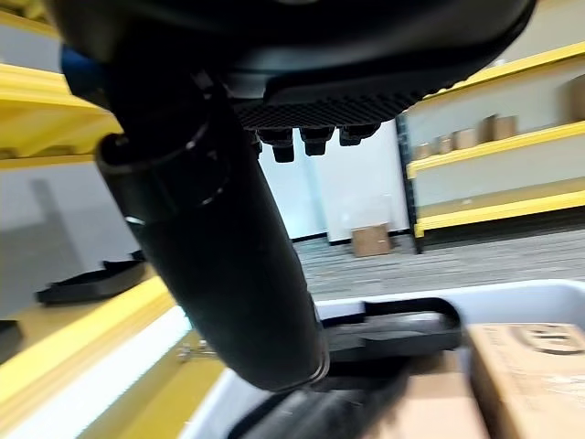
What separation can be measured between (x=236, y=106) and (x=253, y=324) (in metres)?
0.055

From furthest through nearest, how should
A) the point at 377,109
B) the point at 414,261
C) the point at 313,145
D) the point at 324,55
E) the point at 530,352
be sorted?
the point at 414,261 > the point at 530,352 > the point at 313,145 > the point at 377,109 > the point at 324,55

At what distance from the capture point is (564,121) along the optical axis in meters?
1.500

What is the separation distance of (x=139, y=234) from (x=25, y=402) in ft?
1.445

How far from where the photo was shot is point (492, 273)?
1.294m

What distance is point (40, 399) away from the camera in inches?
13.28

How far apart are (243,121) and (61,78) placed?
50.8 cm

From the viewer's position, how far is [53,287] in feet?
1.941

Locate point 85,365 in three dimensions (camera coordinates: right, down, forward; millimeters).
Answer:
(-292, 199, 391)

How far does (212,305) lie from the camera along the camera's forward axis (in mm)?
69

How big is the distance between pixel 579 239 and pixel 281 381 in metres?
1.879

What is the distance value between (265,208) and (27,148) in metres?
0.801

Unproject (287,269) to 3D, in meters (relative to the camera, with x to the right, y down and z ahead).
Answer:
(-0.001, 0.012, 0.074)

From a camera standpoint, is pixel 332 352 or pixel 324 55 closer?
pixel 324 55

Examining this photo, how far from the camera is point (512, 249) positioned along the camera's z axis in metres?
1.429

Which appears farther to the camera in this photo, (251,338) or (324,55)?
(251,338)

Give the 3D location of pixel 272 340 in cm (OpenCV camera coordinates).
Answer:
(-0.5, 3.2, 7.8)

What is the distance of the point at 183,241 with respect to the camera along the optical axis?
0.060 m

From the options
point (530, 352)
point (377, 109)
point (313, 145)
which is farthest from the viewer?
point (530, 352)

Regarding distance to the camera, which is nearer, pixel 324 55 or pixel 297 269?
pixel 324 55

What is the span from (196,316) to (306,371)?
41mm

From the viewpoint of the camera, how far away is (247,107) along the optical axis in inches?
2.67

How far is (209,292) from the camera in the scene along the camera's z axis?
0.067 meters
